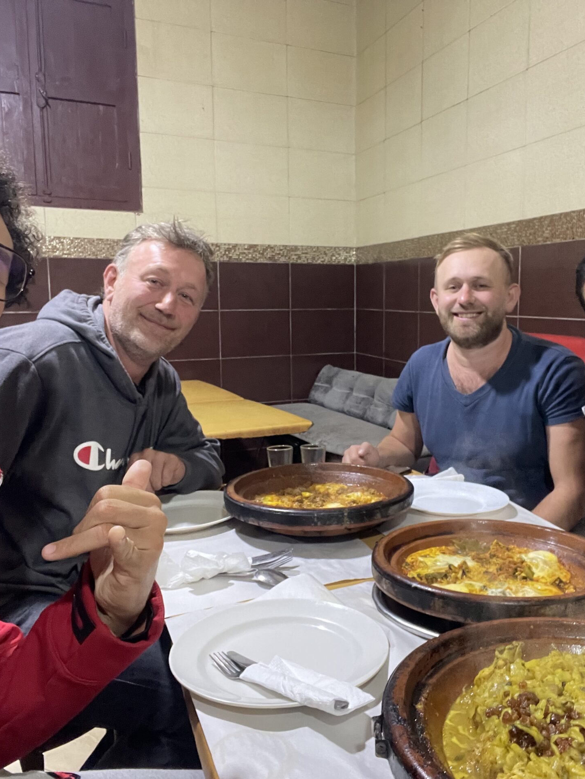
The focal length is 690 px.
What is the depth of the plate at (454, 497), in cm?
151.4
